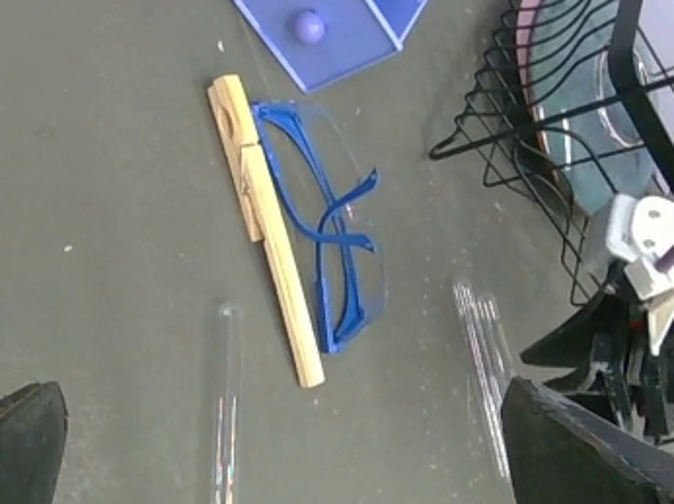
How far does pixel (102, 197) lie from the point of view of this shot? -> 14.3 inches.
is pixel (203, 419) further away than 20 inches from cam
Write 1 for yes and 0 for no. -> 0
Please verify whether the lens is less than 40 inches from pixel (445, 382). Write 1 for yes and 0 for no. -> 1
Which of pixel (474, 466) or pixel (156, 193) is the shorter distance from the camera? -> Pixel (156, 193).
What's the range from the camera to pixel (65, 234)? -> 13.6 inches.
At what distance from the camera does pixel (569, 337) appear? -> 19.8 inches.
